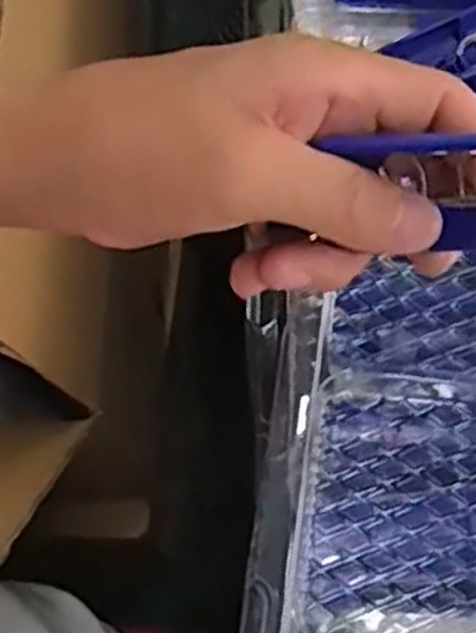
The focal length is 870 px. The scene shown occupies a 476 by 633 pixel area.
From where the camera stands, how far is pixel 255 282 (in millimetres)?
282

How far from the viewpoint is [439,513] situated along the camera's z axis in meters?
0.345

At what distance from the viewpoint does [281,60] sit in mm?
253

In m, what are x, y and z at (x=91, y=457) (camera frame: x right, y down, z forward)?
(-0.127, 0.124, 0.792)

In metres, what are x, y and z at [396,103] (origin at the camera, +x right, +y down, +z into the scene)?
(0.048, -0.065, 0.259)

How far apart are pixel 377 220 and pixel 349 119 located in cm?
3.3

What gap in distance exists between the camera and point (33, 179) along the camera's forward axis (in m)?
0.271

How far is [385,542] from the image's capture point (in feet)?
1.121

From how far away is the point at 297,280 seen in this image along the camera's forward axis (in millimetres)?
277

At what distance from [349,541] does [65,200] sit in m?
0.172

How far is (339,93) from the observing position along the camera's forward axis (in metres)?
0.254

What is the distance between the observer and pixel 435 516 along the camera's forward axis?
1.131 feet

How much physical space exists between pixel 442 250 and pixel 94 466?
0.586 m

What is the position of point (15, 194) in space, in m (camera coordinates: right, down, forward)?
(-0.069, -0.039, 0.280)

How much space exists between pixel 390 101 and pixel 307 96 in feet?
0.085

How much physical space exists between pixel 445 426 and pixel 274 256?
13.0cm

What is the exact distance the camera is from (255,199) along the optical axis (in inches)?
9.72
